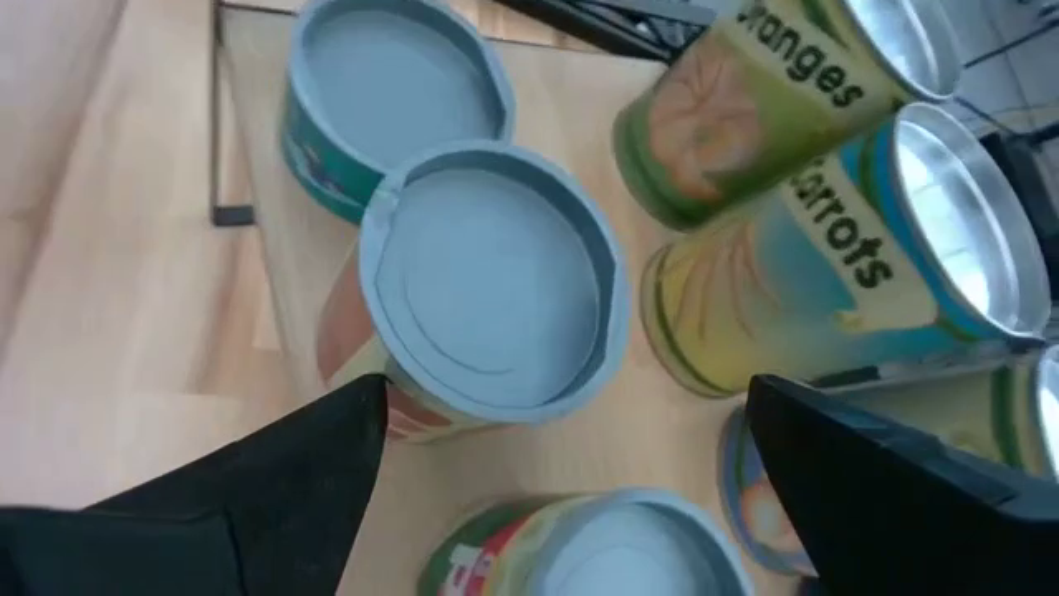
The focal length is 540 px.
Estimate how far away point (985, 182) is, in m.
0.154
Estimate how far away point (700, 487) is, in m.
0.196
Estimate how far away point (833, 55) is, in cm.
15.3
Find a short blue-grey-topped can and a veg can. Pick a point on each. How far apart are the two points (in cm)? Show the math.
Short blue-grey-topped can: pixel (399, 88), depth ≈ 14.9 cm
Veg can: pixel (803, 68), depth ≈ 16.0 cm
Difference across the image ≈ 11.9 cm
Depth difference = 16.0 − 14.9 = 1.1 cm
Distance = √(difference across the image² + depth difference²) = √(11.9² + 1.1²) = 12.0 cm
